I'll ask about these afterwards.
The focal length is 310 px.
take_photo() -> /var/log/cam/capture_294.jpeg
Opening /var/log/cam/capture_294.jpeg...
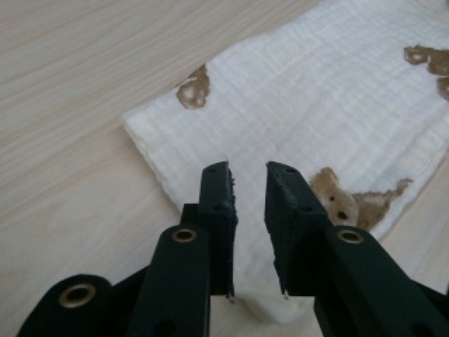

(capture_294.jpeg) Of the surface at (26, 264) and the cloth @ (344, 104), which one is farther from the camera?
the cloth @ (344, 104)
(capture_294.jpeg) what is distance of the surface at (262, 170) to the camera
roughly 179 millimeters
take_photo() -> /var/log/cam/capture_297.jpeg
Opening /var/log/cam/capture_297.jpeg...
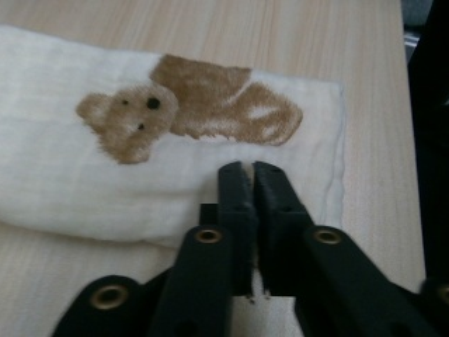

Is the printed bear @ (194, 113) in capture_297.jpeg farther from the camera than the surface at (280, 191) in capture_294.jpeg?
yes
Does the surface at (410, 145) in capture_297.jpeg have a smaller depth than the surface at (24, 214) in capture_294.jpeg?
yes
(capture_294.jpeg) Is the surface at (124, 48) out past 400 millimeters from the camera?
no
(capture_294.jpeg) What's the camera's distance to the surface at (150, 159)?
roughly 182 millimeters
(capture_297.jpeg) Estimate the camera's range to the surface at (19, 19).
roughly 143 millimeters
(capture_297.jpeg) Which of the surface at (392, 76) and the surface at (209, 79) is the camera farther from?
the surface at (392, 76)
